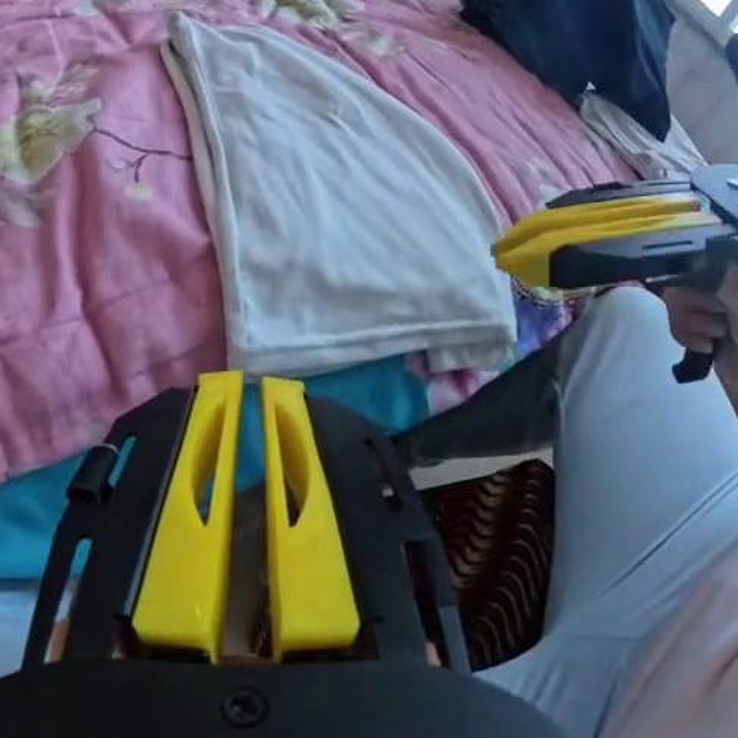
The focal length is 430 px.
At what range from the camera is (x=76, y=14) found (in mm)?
295

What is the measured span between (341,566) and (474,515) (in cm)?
38.5

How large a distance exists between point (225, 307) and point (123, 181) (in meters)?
0.119

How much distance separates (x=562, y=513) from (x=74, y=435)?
0.394 meters

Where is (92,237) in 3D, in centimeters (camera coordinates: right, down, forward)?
(-16.9, -8.5, 22.1)

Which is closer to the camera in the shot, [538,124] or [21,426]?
[21,426]

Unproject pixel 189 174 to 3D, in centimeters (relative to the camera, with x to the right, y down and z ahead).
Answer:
(-12.2, -14.1, 26.5)

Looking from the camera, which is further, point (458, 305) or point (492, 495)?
point (492, 495)

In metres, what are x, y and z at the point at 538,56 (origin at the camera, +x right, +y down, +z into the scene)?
(0.326, -0.527, 0.611)

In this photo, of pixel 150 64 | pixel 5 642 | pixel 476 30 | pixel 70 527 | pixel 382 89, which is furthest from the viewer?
pixel 476 30

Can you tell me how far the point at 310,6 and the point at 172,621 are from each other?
2.216 feet

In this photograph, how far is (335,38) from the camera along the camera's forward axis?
0.438 m

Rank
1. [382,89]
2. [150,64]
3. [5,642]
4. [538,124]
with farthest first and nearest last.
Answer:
1. [538,124]
2. [382,89]
3. [150,64]
4. [5,642]

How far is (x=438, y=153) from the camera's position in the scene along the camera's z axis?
0.387 m

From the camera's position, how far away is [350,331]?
0.295 metres

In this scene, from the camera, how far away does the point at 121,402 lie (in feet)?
0.698

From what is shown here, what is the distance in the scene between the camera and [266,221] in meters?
0.272

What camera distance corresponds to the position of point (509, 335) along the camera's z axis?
1.295ft

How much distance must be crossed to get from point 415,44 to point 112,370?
57.4 cm

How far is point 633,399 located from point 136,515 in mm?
432

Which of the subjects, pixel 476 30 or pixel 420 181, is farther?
pixel 476 30

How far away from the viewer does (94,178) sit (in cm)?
23.2

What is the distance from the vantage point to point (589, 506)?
0.339 meters
